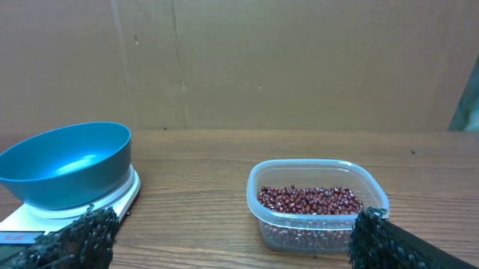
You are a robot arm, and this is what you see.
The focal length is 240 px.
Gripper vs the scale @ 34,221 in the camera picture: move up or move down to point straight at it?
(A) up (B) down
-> B
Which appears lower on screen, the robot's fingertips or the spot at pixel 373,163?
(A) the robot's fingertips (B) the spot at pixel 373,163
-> A
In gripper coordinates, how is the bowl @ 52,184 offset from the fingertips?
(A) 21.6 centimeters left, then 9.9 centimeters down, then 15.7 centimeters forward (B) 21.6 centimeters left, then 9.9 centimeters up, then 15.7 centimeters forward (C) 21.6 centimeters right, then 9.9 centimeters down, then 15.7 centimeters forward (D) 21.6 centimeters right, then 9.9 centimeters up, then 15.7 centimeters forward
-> A
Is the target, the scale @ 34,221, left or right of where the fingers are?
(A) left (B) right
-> A
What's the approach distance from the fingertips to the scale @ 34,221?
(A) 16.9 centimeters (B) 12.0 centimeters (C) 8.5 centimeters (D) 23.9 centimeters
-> A
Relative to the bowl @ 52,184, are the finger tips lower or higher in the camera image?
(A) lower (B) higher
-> A
